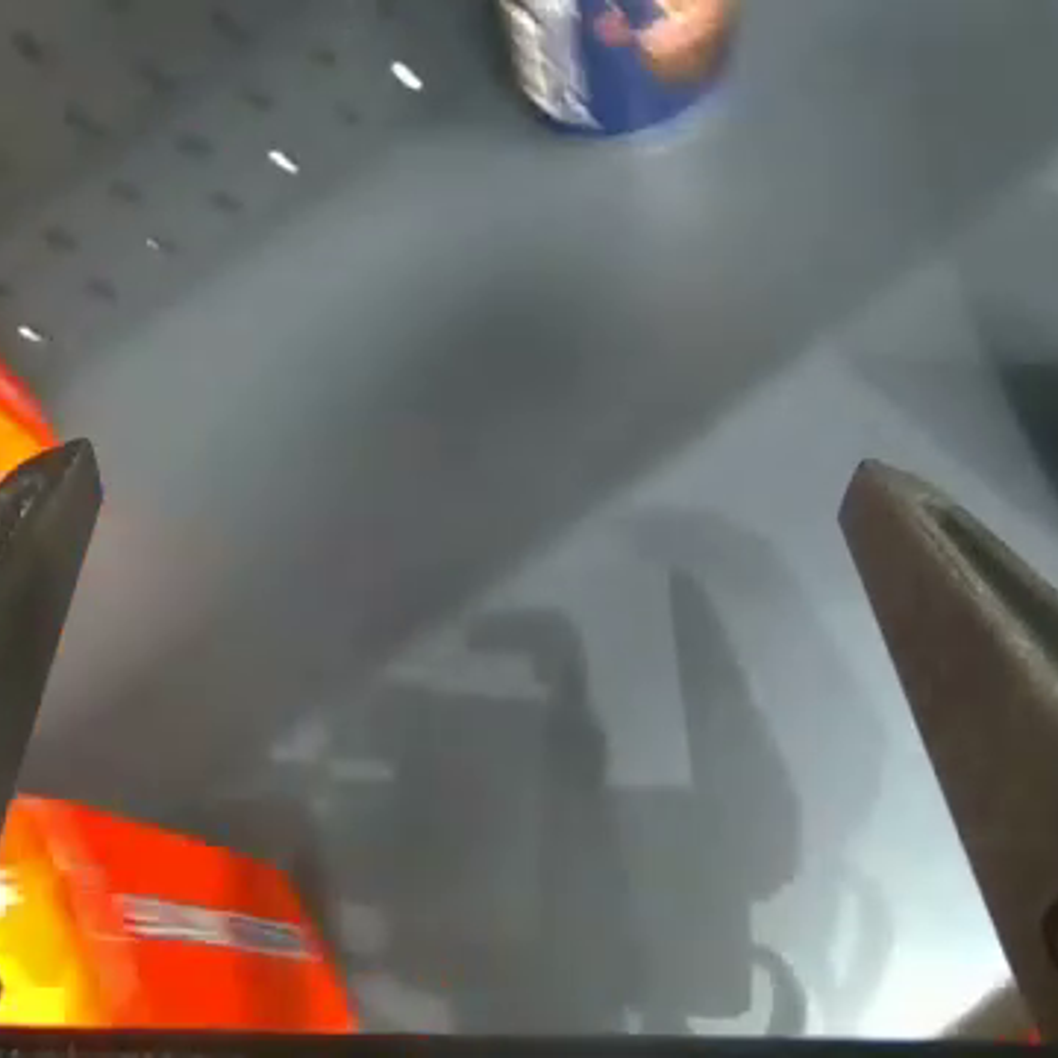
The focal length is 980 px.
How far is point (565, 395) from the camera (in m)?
0.27
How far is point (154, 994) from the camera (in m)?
0.13
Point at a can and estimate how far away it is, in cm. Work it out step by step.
Pixel: (612, 57)
Edges: (515, 67), (721, 67)
Apparent size = 721 - 515 = 206 px
True size: about 5.9 cm
Distance = focal length * true size / apparent size = 980 * 5.9 / 206 = 28.1 cm
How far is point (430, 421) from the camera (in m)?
0.27
